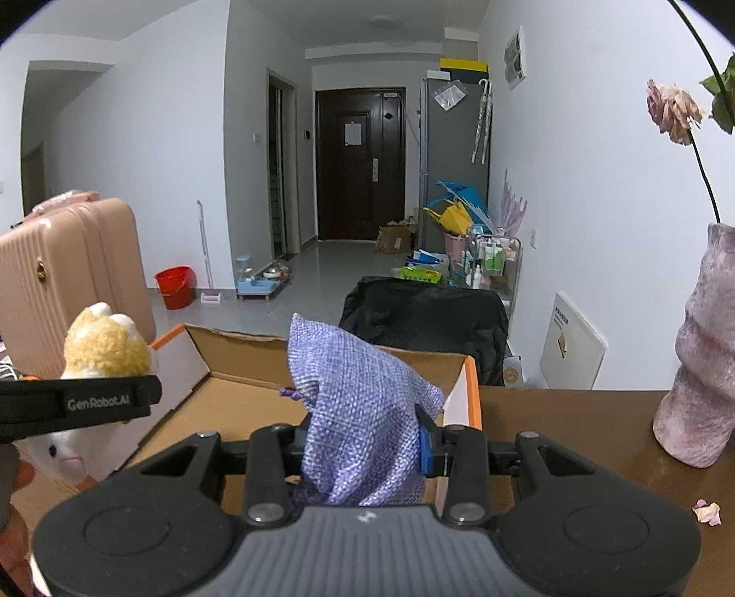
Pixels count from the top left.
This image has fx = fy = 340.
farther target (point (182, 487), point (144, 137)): point (144, 137)
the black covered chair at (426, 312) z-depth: 1023 millimeters
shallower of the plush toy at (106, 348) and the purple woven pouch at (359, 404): the purple woven pouch
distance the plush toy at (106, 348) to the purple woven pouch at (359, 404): 160 millimeters
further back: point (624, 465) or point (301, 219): point (301, 219)
